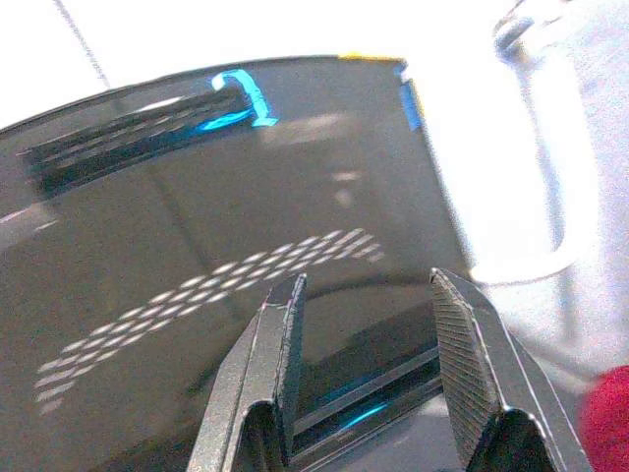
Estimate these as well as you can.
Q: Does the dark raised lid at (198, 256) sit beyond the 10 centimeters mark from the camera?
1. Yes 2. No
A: 1
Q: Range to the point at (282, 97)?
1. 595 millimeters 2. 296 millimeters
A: 2
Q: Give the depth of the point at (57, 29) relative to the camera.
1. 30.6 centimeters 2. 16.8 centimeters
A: 1
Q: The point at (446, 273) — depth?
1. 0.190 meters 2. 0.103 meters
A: 2
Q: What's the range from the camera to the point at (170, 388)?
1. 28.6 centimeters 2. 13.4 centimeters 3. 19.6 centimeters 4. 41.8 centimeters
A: 1
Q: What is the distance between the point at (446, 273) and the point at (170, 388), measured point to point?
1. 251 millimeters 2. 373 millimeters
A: 1
